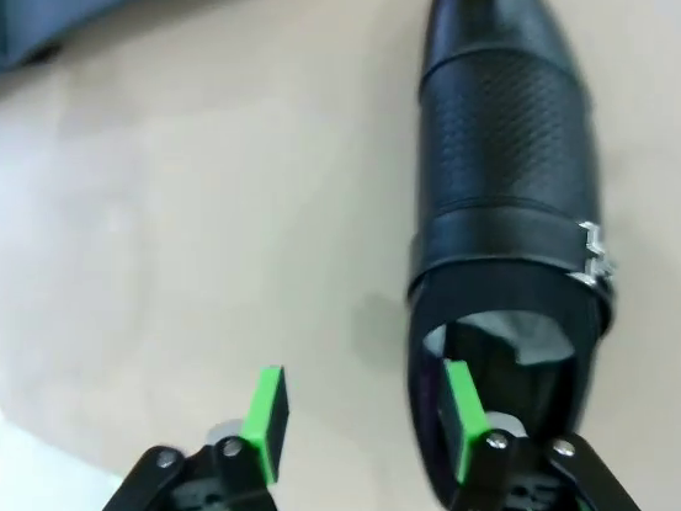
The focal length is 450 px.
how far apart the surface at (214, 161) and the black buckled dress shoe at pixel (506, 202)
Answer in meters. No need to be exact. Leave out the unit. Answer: 0.19
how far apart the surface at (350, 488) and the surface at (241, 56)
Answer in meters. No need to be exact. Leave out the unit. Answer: 0.29
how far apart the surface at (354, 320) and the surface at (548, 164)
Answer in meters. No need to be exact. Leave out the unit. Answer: 0.14
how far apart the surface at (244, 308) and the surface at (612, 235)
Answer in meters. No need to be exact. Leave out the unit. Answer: 0.22
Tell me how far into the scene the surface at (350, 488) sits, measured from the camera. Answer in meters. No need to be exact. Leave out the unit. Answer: 0.28
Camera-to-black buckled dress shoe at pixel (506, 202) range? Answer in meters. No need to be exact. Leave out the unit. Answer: 0.15
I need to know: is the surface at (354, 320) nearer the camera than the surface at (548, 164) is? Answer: Nope
